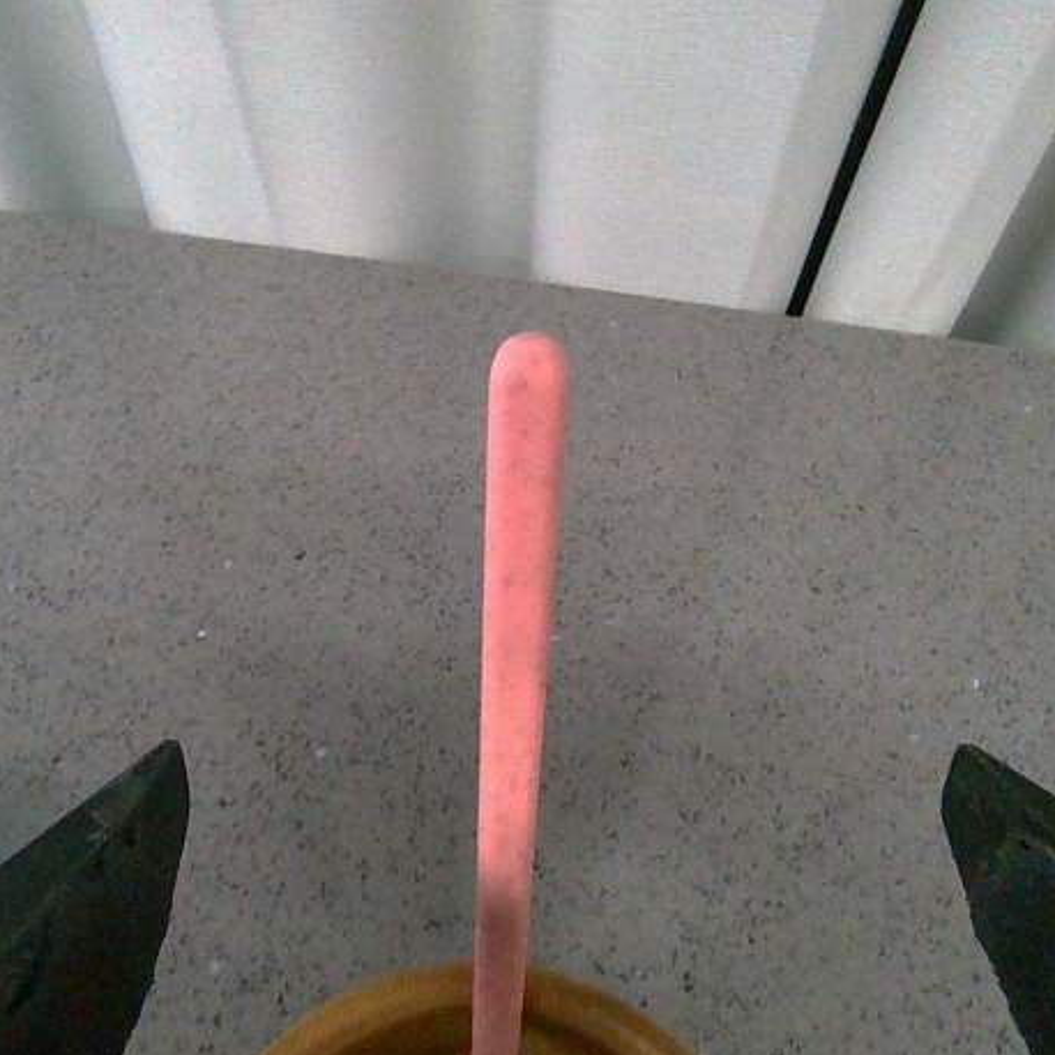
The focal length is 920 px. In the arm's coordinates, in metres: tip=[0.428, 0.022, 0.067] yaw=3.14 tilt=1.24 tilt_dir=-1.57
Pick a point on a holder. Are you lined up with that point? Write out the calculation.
Holder: pixel (342, 1046)
Going straight down, the gripper lands at: (545, 767)
Gap right in the picture ≈ -0.024 m
Gap up in the picture ≈ -0.020 m
Picture right, in the arm's axes = (cos(yaw), sin(yaw)) = (cos(3.14), sin(3.14)) = (-1.000, 0.002)
Picture up, in the arm's axes = (-sin(yaw), cos(yaw)) = (-0.002, -1.000)
Move = gap right × picture right + gap up × picture up = -0.024 × (-1.000, 0.002) + (-0.020) × (-0.002, -1.000) = (0.024, 0.020) m
New position = tip + move = (0.428, 0.022) + (0.024, 0.020) = (0.452, 0.042) m
Length of the move = √(0.024² + 0.020²) = 0.031 m
Lined up (within 0.02 m)? 0.031 ≥ 0.02, so no
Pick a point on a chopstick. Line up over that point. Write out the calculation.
Chopstick: pixel (517, 689)
Going straight down, the gripper lands at: (545, 767)
Gap right in the picture ≈ -0.003 m
Gap up in the picture ≈ 0.001 m
Picture right, in the arm's axes = (cos(yaw), sin(yaw)) = (cos(3.14), sin(3.14)) = (-1.000, 0.002)
Picture up, in the arm's axes = (-sin(yaw), cos(yaw)) = (-0.002, -1.000)
Move = gap right × picture right + gap up × picture up = -0.003 × (-1.000, 0.002) + 0.001 × (-0.002, -1.000) = (0.003, -0.001) m
New position = tip + move = (0.428, 0.022) + (0.003, -0.001) = (0.431, 0.021) m
Length of the move = √(0.003² + (-0.001)²) = 0.003 m
Lined up already (within 0.02 m)? 0.003 < 0.02, so yes
